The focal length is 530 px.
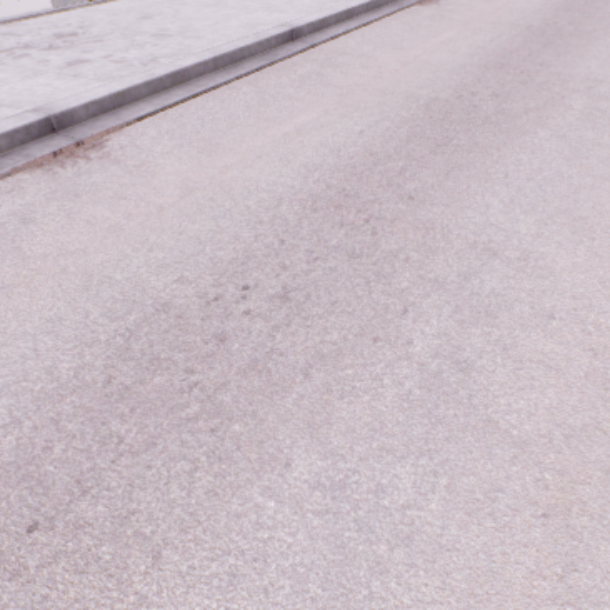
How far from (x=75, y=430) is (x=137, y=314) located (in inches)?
39.0

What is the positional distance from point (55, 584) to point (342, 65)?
8.10m

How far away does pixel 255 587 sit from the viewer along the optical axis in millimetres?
2060

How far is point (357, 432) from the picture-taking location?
2.66 metres

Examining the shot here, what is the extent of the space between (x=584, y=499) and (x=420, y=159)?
12.9 feet

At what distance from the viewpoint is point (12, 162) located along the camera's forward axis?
221 inches

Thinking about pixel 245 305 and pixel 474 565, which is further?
pixel 245 305

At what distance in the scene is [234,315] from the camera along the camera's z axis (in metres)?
3.50

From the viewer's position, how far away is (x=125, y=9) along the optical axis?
11675 millimetres

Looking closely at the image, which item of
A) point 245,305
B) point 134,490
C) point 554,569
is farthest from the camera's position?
point 245,305

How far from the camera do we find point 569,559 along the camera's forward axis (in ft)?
6.79

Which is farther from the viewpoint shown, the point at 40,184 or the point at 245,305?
the point at 40,184

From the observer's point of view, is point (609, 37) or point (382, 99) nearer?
point (382, 99)

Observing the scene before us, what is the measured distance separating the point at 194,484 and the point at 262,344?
1.02 m

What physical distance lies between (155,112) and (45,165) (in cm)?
173

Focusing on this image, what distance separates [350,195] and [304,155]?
1.06 meters

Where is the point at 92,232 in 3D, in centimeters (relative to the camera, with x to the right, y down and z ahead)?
(-174, -58, 451)

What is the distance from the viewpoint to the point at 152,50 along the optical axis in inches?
335

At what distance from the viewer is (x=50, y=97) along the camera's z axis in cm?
672

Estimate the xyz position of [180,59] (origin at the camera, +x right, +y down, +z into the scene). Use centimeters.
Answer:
(-175, -346, 792)

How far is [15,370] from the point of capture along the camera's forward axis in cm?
318

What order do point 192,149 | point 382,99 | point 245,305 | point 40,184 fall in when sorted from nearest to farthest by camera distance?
point 245,305 → point 40,184 → point 192,149 → point 382,99

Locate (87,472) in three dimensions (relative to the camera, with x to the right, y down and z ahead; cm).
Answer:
(-104, 81, 256)
